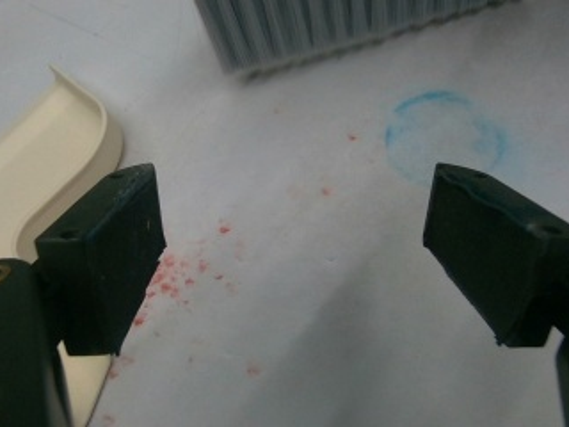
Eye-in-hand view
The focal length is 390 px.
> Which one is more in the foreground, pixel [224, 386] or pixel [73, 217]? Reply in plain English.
In this photo, of pixel [224, 386] and pixel [73, 217], the one closer to the camera is pixel [73, 217].
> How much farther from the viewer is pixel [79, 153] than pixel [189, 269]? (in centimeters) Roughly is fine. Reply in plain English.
The depth gap between pixel [189, 269] and the farther pixel [79, 153] is 5 centimetres.
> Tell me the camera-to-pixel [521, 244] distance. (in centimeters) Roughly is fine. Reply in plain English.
Along the camera's viewing axis, pixel [521, 244] is 8 centimetres out.
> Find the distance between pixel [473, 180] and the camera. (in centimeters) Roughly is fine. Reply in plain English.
The distance between the lens and pixel [473, 180] is 10 centimetres.
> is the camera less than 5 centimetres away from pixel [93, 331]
no
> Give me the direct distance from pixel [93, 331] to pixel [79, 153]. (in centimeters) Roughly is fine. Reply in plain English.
Pixel [79, 153] lies at a distance from pixel [93, 331] of about 16 centimetres.
